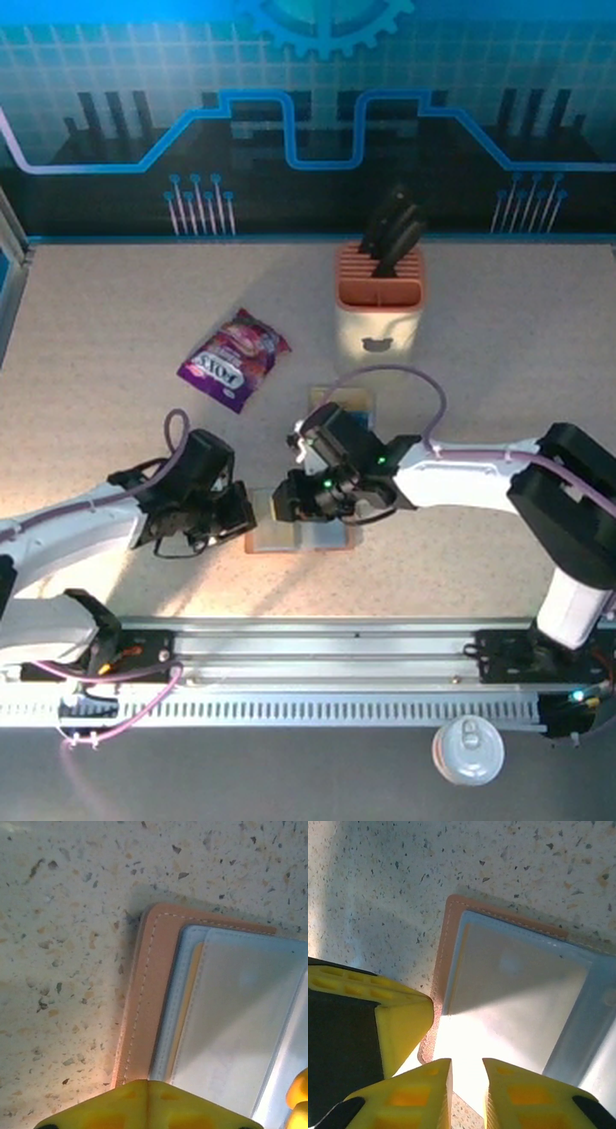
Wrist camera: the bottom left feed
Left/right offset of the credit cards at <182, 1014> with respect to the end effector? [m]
0.011 m to the right, approximately.
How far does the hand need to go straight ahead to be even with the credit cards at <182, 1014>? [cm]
1.3 cm from the fingertips.
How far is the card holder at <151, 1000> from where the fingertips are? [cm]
3.2 cm, roughly.
